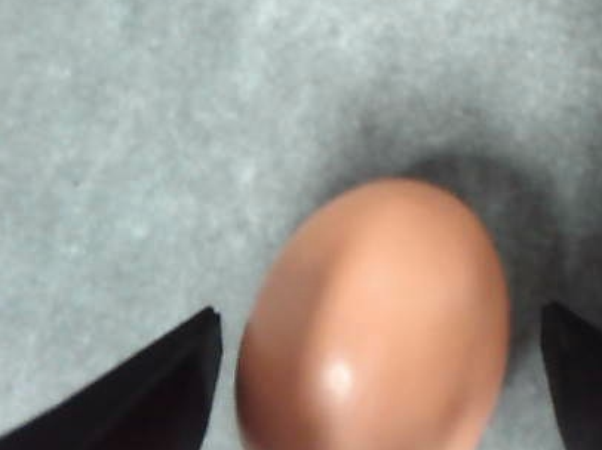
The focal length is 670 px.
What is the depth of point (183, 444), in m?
0.10
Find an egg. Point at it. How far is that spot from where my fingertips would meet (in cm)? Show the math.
Where the fingertips would meet: at (384, 327), depth ≈ 12.3 cm
Egg: at (375, 345), depth ≈ 9.9 cm
Ahead = object depth - fingertip depth = 9.9 - 12.3 = -2.4 cm
Right of the fingertips ≈ -0.2 cm
Down from the fingertips ≈ -0.3 cm
Straight-line distance = √(ahead² + right² + down²) = √((-2.4)² + (-0.2)² + (-0.3)²) = 2.4 cm
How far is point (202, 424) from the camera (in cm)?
11.3
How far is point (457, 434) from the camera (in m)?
0.10
